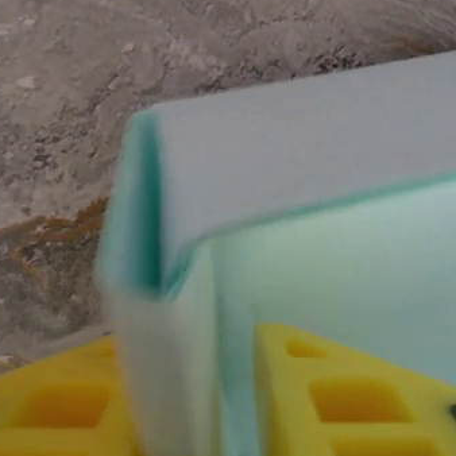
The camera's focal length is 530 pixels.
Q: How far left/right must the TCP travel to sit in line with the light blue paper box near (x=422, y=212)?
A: 3.9 centimeters to the right
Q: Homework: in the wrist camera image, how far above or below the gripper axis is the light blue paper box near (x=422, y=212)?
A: 2.0 centimeters up
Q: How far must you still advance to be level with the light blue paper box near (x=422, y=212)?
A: 1.5 centimeters
